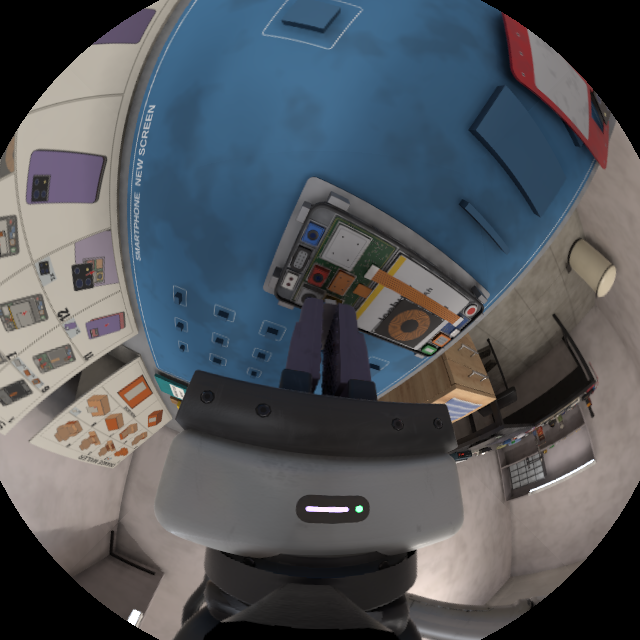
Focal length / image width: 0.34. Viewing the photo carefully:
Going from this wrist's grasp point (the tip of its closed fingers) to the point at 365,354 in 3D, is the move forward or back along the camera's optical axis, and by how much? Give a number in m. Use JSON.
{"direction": "back", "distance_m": 0.038}

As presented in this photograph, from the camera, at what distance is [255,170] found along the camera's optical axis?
0.346 feet

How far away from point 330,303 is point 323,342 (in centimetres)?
3.1

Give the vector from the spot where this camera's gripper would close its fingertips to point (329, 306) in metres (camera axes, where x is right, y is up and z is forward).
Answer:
(0.003, 0.011, -0.013)

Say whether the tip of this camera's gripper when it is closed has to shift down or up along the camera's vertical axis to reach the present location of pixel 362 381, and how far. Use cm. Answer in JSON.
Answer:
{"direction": "down", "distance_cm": 2.0}

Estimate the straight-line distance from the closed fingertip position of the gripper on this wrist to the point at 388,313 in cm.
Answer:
5.4

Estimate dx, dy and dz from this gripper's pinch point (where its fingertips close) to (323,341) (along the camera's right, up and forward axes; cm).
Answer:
(0.0, -1.0, 0.5)

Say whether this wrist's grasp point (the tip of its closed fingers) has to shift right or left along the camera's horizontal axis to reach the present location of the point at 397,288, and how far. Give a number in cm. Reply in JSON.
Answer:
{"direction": "right", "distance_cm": 5.0}

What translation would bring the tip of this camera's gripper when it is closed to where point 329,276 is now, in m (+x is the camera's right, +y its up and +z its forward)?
(0.004, 0.032, 0.007)

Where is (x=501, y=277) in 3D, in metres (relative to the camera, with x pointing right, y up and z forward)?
(0.163, 0.038, 0.143)

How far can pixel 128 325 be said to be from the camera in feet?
0.680

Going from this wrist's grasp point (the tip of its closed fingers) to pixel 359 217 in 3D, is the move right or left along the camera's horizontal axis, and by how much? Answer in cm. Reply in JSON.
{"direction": "right", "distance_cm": 2.2}

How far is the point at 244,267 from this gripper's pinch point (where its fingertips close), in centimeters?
7.9

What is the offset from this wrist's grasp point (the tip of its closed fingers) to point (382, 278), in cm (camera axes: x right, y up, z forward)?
(3.8, 3.0, 0.1)

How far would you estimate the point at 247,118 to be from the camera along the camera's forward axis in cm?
8.1

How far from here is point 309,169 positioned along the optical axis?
10.6cm

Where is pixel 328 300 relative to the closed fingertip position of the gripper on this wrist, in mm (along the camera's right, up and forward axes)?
(3, 14, -11)

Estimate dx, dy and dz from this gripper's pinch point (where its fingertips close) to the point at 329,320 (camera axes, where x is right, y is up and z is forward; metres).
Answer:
(0.003, 0.003, -0.006)
